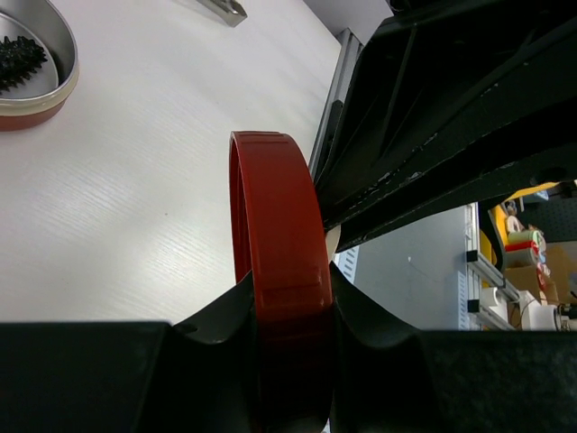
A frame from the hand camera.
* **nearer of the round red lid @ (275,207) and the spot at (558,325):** round red lid @ (275,207)
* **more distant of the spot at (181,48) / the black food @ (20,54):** spot at (181,48)
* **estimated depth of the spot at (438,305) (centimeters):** 69
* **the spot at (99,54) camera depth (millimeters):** 349
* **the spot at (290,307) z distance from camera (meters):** 0.09
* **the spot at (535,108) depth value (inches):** 4
